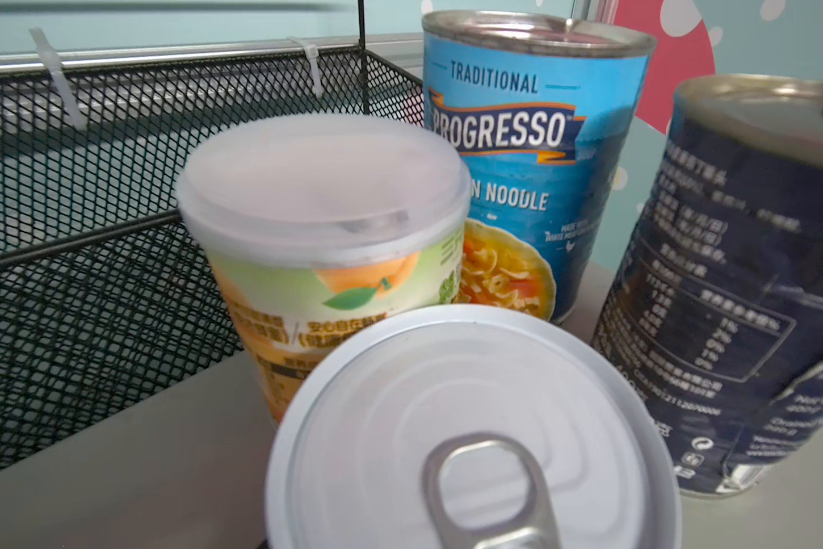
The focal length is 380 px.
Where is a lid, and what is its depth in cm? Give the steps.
Pixel: (331, 191)
Edges: (176, 190), (468, 190)
Span in the image = 468 - 176 = 292 px
True span ≈ 7.0 cm
Depth = focal length × true span / span in the image = 380 × 7.0 / 292 = 9.1 cm
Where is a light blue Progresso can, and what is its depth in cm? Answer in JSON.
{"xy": [532, 82], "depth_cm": 11.7}
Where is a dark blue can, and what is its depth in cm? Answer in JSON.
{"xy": [815, 228], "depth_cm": 7.6}
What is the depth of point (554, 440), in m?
0.077
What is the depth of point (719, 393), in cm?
10.5
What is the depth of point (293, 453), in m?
0.072
